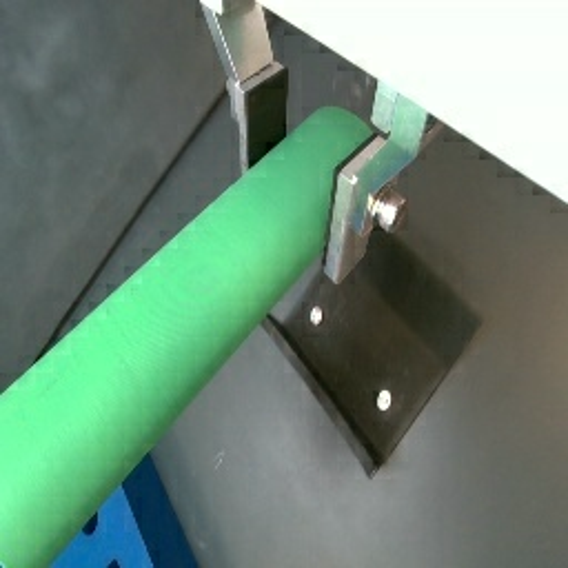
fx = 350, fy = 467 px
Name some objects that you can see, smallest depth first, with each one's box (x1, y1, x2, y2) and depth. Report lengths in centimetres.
blue perforated part: [53, 486, 153, 568]; 27.7 cm
black metal bracket: [264, 233, 479, 477]; 28.2 cm

